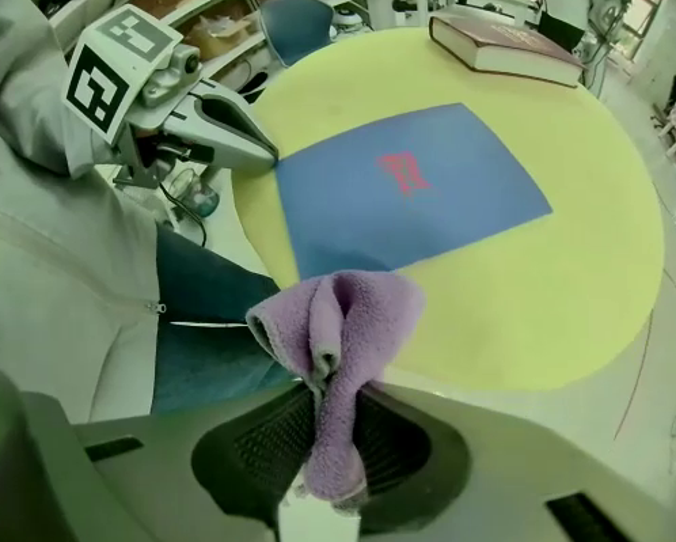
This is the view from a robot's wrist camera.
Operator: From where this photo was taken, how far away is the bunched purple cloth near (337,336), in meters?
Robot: I'd say 0.100m.
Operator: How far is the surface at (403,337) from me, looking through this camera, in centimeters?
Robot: About 10.6cm from the camera.
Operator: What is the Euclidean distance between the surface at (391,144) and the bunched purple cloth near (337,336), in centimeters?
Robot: 17.4cm or so.
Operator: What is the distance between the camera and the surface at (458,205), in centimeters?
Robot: Its depth is about 14.2cm.
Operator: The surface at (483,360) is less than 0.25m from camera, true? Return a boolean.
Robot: true
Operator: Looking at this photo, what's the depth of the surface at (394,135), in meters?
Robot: It's roughly 0.174m from the lens.
